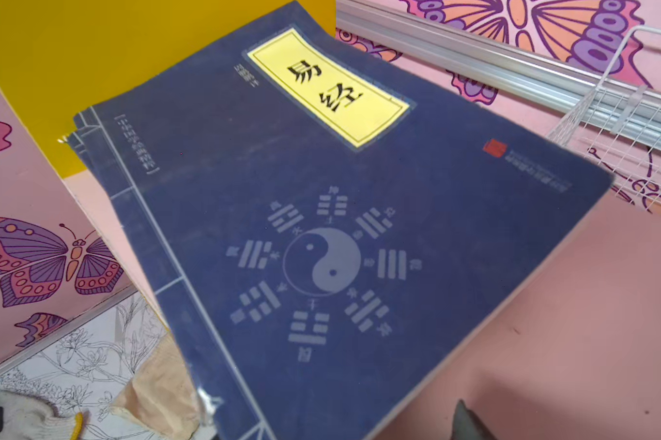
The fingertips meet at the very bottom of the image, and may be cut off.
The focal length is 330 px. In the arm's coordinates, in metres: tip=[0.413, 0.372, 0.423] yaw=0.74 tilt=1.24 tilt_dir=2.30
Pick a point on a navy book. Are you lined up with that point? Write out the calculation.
Navy book: at (340, 212)
Where the gripper would land if lowered vertically: (346, 433)
Offset right in the image ≈ -0.003 m
Offset up in the image ≈ 0.061 m
Image right, in the arm's axes = (cos(yaw), sin(yaw)) = (cos(0.74), sin(0.74)) = (0.738, 0.674)
Image up, in the arm's axes = (-sin(yaw), cos(yaw)) = (-0.674, 0.738)
Move = offset right × image right + offset up × image up = -0.003 × (0.738, 0.674) + 0.061 × (-0.674, 0.738) = (-0.043, 0.043) m
Target = tip + move = (0.413, 0.372) + (-0.043, 0.043) = (0.370, 0.415) m
Distance to move = √((-0.043)² + 0.043²) = 0.061 m
Lined up (within 0.02 m)? 0.061 ≥ 0.02, so no
